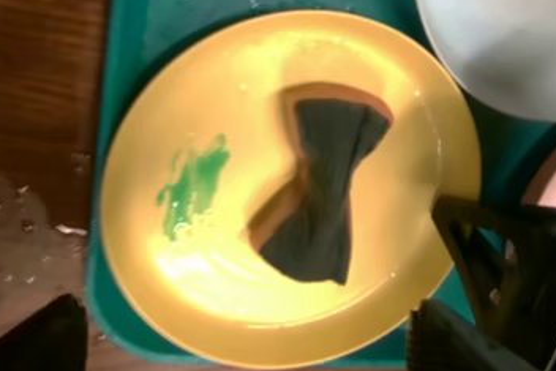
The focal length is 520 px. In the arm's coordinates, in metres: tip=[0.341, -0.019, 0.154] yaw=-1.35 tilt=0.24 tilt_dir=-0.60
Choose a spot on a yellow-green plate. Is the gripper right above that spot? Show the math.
Yellow-green plate: pixel (201, 160)
Spot straight below the gripper: (189, 118)
Gap right in the picture ≈ 0.005 m
Gap up in the picture ≈ -0.022 m
Picture right, in the arm's axes = (cos(yaw), sin(yaw)) = (cos(-1.35), sin(-1.35)) = (0.219, -0.976)
Picture up, in the arm's axes = (-sin(yaw), cos(yaw)) = (0.976, 0.219)
Move = gap right × picture right + gap up × picture up = 0.005 × (0.219, -0.976) + (-0.022) × (0.976, 0.219) = (-0.020, -0.010) m
Goal = tip + move = (0.341, -0.019) + (-0.020, -0.010) = (0.321, -0.029) m
Distance to move = √((-0.020)² + (-0.010)²) = 0.022 m
Lined up (within 0.02 m)? 0.022 ≥ 0.02, so no
